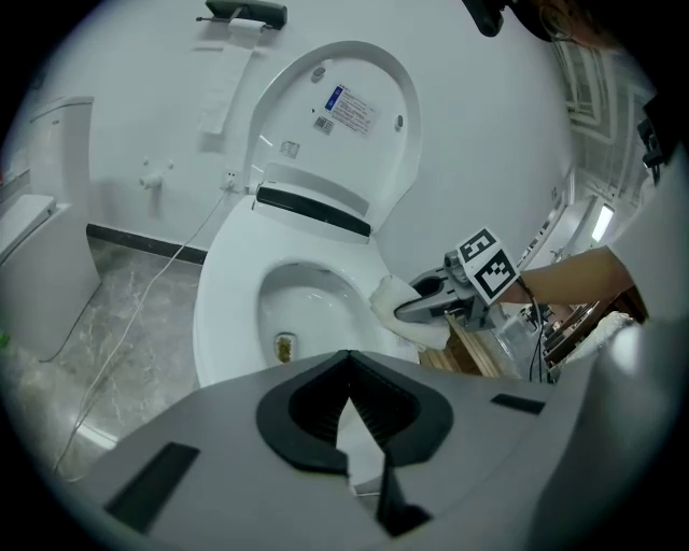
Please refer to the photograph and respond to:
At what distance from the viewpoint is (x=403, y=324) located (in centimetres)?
26.5

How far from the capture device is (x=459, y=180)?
2.239ft

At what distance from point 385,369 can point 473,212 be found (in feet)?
3.871

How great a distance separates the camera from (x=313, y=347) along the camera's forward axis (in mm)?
457

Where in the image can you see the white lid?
(343, 103)

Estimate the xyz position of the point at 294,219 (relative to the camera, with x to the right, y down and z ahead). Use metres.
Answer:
(-0.111, -0.120, 0.337)

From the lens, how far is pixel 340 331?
0.447 meters

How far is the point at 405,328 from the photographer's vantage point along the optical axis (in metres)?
0.265

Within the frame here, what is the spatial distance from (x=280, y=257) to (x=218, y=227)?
1.777 ft

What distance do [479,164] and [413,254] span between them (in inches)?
25.87

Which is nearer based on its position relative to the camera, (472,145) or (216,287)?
(216,287)

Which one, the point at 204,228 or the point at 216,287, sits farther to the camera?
the point at 204,228

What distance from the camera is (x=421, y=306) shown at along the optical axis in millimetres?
232

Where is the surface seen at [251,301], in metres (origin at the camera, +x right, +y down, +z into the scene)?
(-0.125, 0.038, 0.198)

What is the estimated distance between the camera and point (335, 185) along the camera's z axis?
41.5 centimetres

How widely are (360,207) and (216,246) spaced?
1.275 ft

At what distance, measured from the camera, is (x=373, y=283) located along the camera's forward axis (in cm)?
37.2

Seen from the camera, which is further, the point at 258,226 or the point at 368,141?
the point at 368,141
